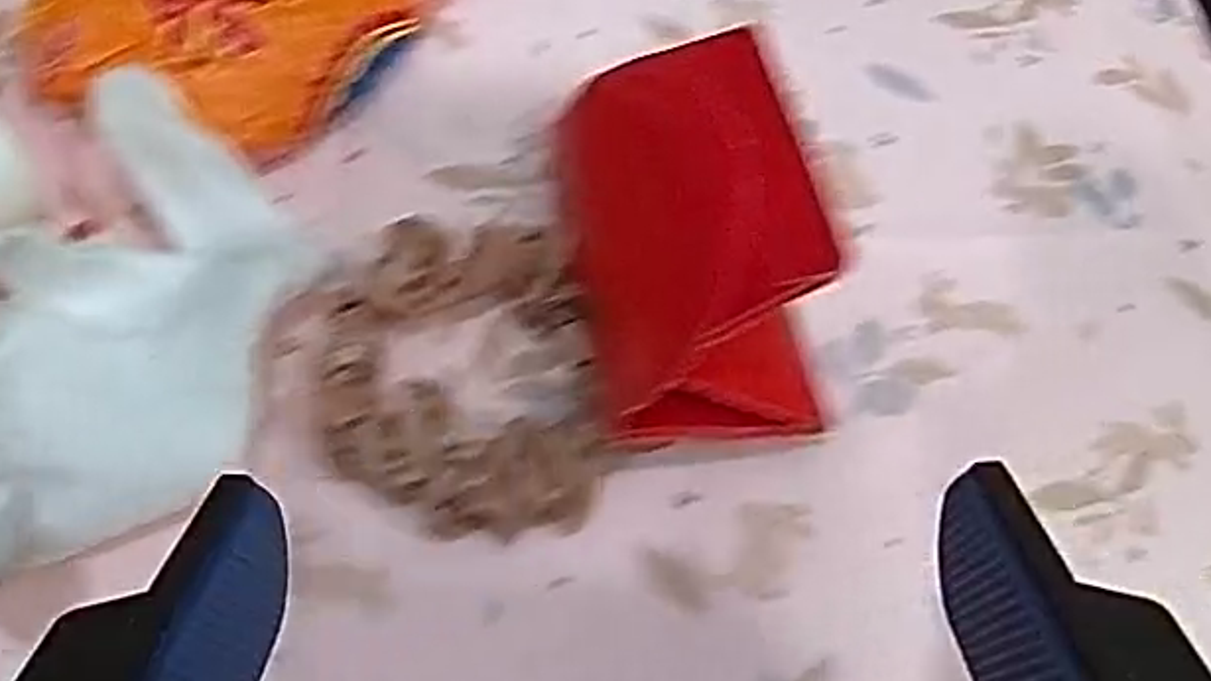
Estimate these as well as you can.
To wedge a folded napkin into the gap between the red packet @ x=694, y=205 and the brown scrunchie, which side of the brown scrunchie should it go against, from the camera's view: left or right?
Answer: right
If the image were flipped top to bottom before planning, on which side, right or left, would the brown scrunchie appear?
Answer: left
Cropping in from just one edge, from which edge, bottom or top, would the red packet @ x=694, y=205 survive longer than the brown scrunchie?
Answer: bottom
If this image were a map with north pointing down, which of the red packet @ x=694, y=205 or the brown scrunchie would lie further north?
Answer: the brown scrunchie
